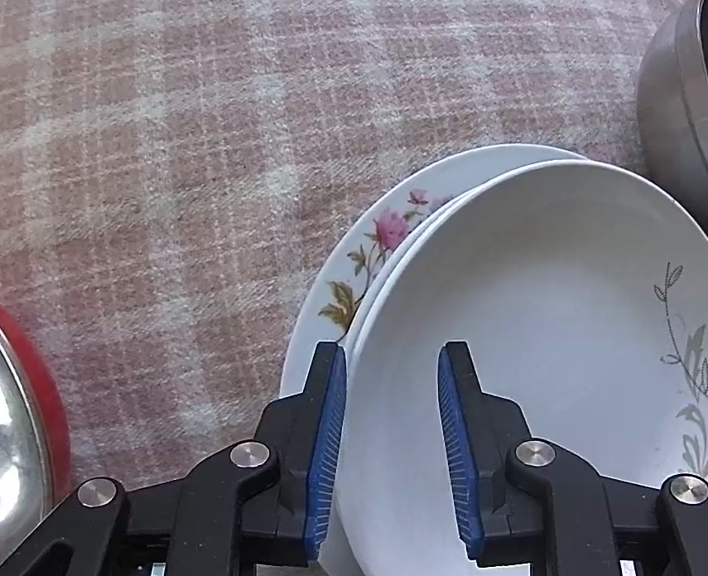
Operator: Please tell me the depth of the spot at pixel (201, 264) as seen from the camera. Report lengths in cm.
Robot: Roughly 17.4 centimeters
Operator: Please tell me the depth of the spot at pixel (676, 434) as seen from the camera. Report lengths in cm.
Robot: Roughly 17.7 centimeters
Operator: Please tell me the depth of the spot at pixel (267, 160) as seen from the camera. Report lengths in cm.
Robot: Roughly 18.2 centimeters
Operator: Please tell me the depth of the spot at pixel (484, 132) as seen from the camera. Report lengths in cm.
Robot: Roughly 20.4 centimeters
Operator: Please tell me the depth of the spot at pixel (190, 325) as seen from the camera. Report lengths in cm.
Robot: Roughly 17.2 centimeters
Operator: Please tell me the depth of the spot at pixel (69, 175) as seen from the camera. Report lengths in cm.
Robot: Roughly 16.3 centimeters
